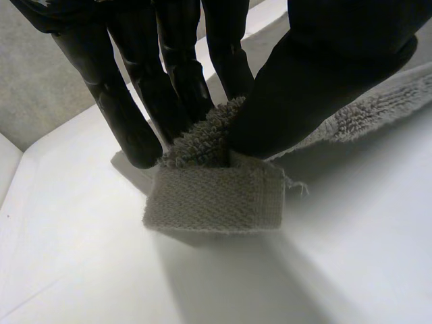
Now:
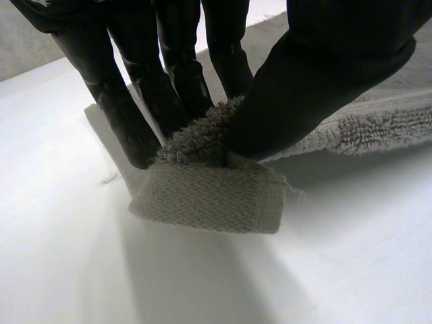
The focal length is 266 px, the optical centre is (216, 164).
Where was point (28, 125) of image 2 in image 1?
[70, 180]
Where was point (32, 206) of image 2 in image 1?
[88, 269]
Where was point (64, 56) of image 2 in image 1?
[93, 105]
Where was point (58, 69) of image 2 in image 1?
[89, 120]
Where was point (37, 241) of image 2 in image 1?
[100, 311]
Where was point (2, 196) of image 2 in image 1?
[56, 259]
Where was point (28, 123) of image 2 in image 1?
[69, 177]
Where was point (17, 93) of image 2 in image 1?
[55, 148]
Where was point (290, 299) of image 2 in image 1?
out of view
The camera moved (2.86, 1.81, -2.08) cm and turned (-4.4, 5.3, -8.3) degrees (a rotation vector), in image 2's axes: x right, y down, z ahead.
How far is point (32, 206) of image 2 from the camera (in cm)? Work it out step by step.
Match in image 1: (88, 269)
Lens distortion: small
Corrected for the turn = (88, 269) rotated by (4.4, -5.3, 8.3) degrees = (47, 229)
Parallax in y = 229 - 206 = 23 px
Pixels from centre = 229 - 164 = 65 px
Depth = (focal length * move down - pixels from centre * move ahead) / parallax = (266 * 1.81 - 65 * (-2.08)) / 23 = (481.46 - (-135.2)) / 23 = 616.66 / 23 = 26.8 cm
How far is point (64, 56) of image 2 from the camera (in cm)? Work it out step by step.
Match in image 1: (93, 105)
Lens distortion: small
Corrected for the turn = (93, 105) rotated by (4.4, -5.3, 8.3) degrees = (71, 59)
Parallax in x = 71 - 64 = 7 px, too small to triangulate
Estimated depth: about 67.2 cm
